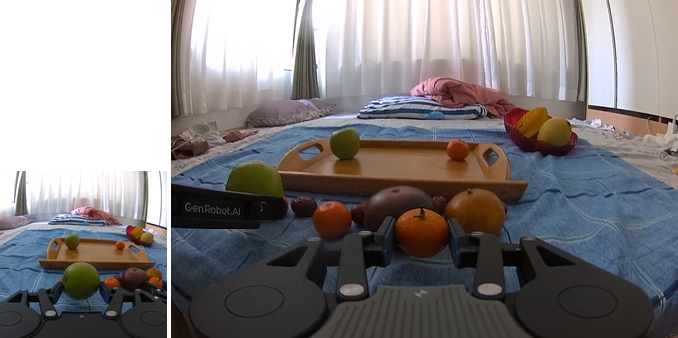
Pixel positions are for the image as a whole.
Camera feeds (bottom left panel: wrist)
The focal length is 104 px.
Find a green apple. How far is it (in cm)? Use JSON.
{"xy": [81, 280], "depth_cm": 12.8}
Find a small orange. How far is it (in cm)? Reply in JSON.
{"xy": [120, 245], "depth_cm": 42.5}
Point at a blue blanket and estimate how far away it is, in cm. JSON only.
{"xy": [12, 268], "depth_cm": 25.8}
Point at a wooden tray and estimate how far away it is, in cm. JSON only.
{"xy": [96, 253], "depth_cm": 38.6}
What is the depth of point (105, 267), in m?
0.28
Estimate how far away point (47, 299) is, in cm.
7.8
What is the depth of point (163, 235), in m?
1.14
